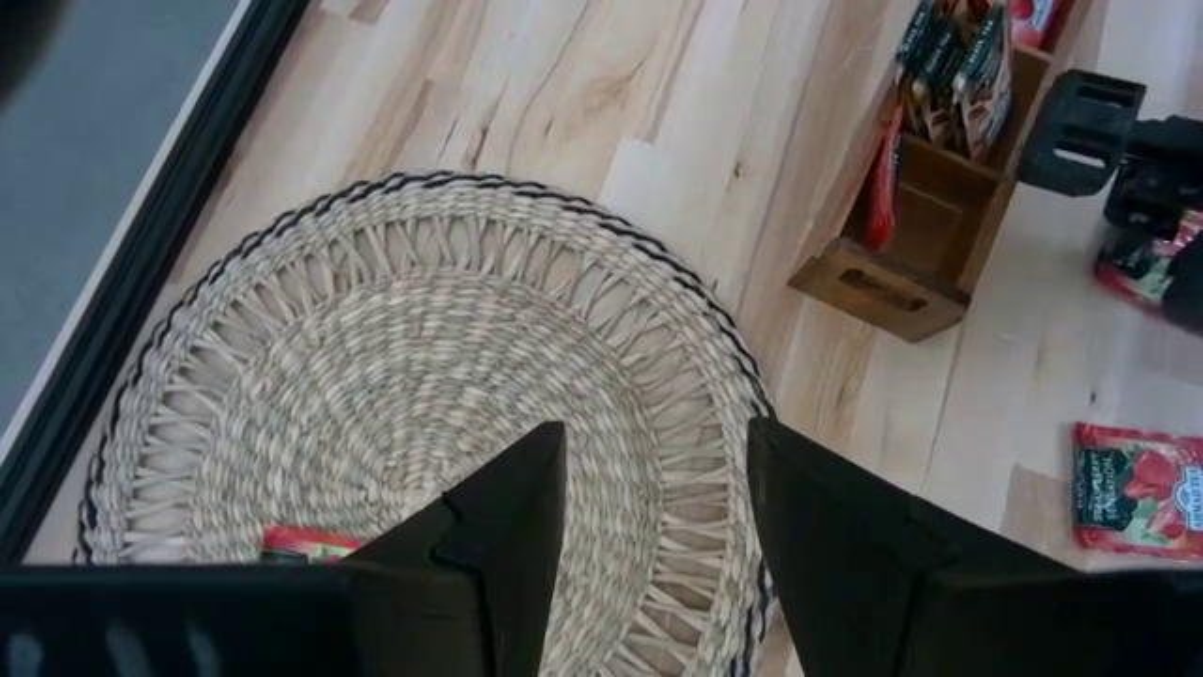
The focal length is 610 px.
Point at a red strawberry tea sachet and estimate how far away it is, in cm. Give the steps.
Pixel: (1138, 467)
Endpoints: (1137, 554), (1141, 431)
Apparent size = sqrt((1141 - 1137)**2 + (554 - 431)**2) = 123 px
True size ~ 6.2 cm
Depth = focal length * true size / apparent size = 610 * 6.2 / 123 = 30.7 cm
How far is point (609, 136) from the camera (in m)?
0.363
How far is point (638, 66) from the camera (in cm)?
37.3
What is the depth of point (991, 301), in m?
0.336
